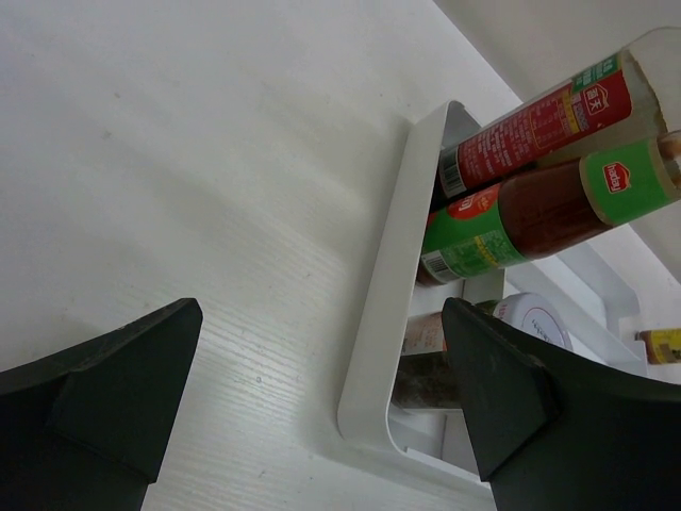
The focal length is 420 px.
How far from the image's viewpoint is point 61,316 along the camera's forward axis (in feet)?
0.565

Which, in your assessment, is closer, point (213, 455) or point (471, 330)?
point (471, 330)

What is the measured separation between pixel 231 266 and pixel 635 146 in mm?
211

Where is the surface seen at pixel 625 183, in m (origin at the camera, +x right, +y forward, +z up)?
(0.141, 0.198, 0.038)

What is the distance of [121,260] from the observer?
0.192m

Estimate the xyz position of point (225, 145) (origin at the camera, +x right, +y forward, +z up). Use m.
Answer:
(-0.063, 0.243, 0.068)

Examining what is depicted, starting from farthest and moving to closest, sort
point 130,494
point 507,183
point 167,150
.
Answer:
1. point 507,183
2. point 167,150
3. point 130,494

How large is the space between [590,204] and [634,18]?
38.0 cm

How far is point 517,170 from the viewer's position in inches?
10.61

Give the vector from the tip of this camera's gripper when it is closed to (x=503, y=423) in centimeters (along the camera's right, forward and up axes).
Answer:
(4.5, -5.2, -2.2)

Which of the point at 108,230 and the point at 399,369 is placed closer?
the point at 108,230

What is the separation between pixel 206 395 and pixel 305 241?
10.7 centimetres

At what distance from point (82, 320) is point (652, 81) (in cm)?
29.9

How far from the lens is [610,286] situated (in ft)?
1.560

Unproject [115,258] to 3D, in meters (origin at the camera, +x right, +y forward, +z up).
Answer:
(-0.101, 0.191, 0.002)

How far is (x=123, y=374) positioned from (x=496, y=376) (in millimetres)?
90

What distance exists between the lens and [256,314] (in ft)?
0.740

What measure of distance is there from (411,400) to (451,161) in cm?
17.1

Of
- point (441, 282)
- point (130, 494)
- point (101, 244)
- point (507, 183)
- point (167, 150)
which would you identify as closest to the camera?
point (130, 494)

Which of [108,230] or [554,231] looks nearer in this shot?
[108,230]

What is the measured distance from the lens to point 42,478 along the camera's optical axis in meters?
0.072

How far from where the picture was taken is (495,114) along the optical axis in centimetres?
46.5

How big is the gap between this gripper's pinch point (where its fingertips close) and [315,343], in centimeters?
9.9

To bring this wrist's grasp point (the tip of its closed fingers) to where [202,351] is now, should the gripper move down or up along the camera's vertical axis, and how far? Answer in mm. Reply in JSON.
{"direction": "down", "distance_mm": 28}

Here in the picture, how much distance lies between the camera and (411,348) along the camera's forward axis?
24.3cm

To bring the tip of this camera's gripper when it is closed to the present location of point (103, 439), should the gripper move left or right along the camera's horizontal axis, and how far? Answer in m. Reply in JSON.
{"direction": "left", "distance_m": 0.045}

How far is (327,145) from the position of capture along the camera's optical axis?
29.2 centimetres
